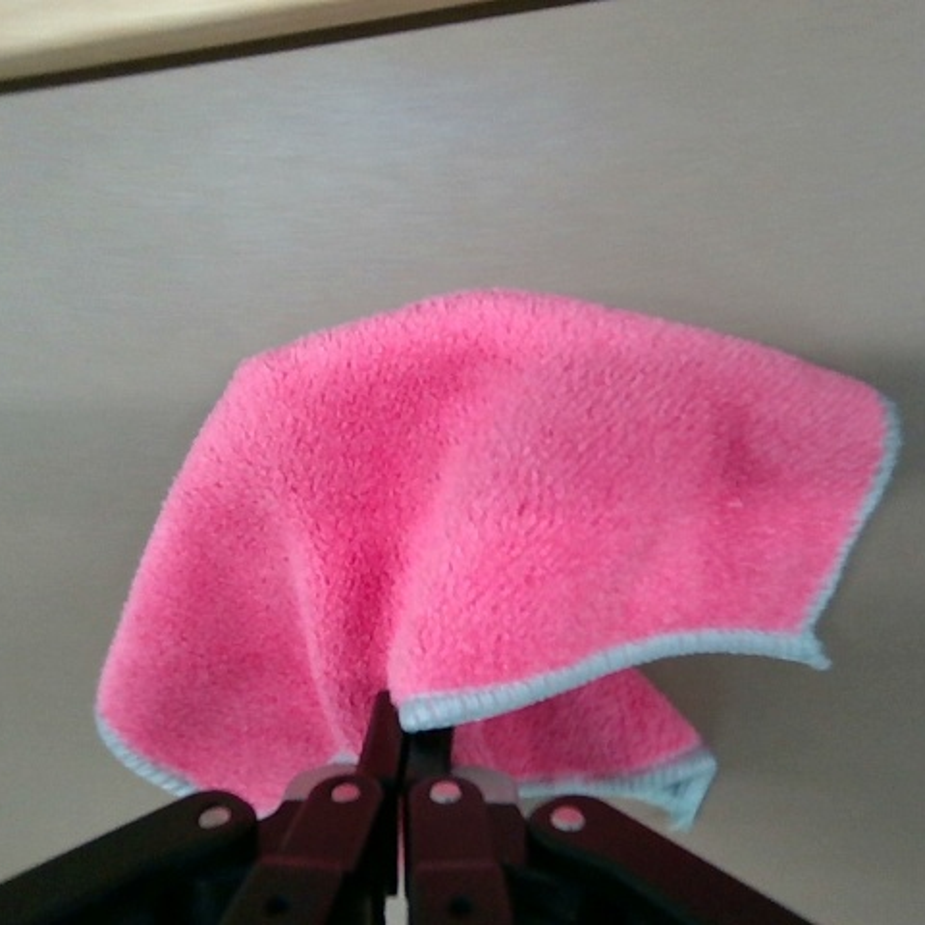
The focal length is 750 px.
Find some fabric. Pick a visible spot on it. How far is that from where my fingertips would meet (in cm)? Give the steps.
Where the fingertips would meet: pixel (418, 737), depth: about 16.4 cm
Fabric: pixel (469, 502), depth: about 14.9 cm
Forward = object depth - fingertip depth = 14.9 - 16.4 = -1.5 cm
Right of the fingertips: about 1.1 cm
Down from the fingertips: about -5.2 cm
Distance = sqrt(forward^2 + right^2 + down^2) = sqrt((-1.5)^2 + 1.1^2 + (-5.2)^2) = 5.5 cm
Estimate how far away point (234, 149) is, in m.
0.176
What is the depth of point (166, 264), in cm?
18.5
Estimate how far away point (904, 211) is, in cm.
15.5
